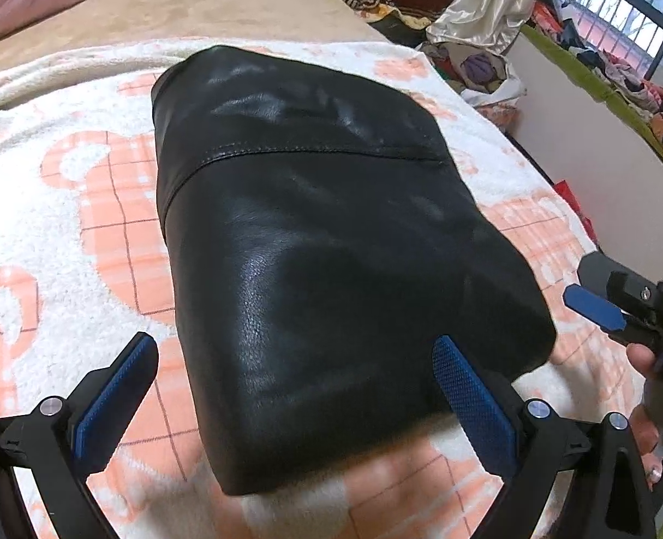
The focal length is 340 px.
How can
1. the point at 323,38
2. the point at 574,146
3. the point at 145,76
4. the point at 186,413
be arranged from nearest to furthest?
the point at 186,413, the point at 145,76, the point at 323,38, the point at 574,146

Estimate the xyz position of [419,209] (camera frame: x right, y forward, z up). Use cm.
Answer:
(4.6, 16.8, 3.0)

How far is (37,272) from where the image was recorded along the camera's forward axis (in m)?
0.166

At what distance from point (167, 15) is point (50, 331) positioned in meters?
0.719

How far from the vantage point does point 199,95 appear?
0.574 ft

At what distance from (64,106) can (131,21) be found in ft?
1.350

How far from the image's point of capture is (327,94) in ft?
0.642

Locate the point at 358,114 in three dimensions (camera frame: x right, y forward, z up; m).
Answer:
(0.019, 0.198, 0.098)

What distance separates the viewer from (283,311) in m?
0.121

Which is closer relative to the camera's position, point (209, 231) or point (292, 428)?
point (292, 428)

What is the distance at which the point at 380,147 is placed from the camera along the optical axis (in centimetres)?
19.1

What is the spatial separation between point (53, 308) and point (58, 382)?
0.051 meters

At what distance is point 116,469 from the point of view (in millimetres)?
127

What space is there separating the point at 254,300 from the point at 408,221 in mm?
84

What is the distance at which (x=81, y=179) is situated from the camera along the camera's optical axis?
220mm

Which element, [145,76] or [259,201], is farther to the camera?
[145,76]

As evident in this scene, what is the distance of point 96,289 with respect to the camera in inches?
7.07

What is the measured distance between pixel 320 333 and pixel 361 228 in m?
0.053

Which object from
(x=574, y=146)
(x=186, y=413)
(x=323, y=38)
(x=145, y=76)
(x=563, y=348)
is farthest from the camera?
(x=574, y=146)

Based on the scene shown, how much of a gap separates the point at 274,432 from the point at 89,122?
1.134 feet

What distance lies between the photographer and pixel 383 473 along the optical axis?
166 millimetres

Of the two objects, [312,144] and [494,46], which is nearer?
[312,144]

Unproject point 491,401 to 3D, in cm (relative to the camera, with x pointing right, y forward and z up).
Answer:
(4.2, 7.5, -3.4)
